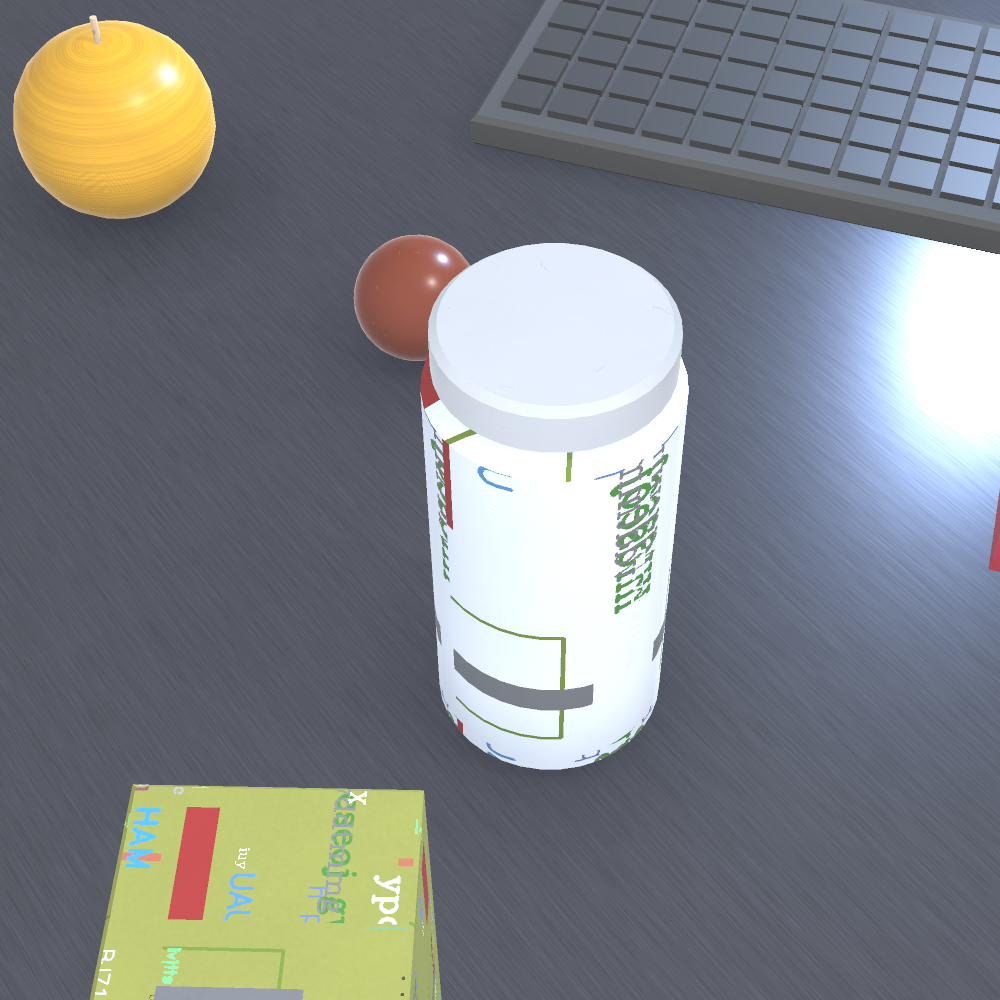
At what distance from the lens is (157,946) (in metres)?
0.25

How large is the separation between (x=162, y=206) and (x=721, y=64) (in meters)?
0.23

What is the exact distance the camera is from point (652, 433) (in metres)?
0.40

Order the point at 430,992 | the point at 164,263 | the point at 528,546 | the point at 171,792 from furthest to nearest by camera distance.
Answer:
the point at 164,263
the point at 528,546
the point at 430,992
the point at 171,792

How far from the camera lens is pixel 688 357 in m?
0.60

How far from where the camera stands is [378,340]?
57.9 centimetres

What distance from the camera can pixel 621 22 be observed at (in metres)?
0.70

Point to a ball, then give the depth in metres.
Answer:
(404, 292), 0.566 metres

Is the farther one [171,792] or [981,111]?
[981,111]

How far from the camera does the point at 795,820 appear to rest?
0.48m

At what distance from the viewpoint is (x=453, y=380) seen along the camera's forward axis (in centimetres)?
38.6

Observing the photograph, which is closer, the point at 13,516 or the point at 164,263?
the point at 13,516

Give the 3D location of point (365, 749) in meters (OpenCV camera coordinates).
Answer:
(-0.039, 0.072, 0.493)

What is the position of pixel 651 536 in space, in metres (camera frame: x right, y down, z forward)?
(0.037, 0.009, 0.421)

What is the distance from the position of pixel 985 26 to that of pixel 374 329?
1.000 ft

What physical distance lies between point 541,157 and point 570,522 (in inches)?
12.01

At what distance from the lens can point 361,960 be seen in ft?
0.83
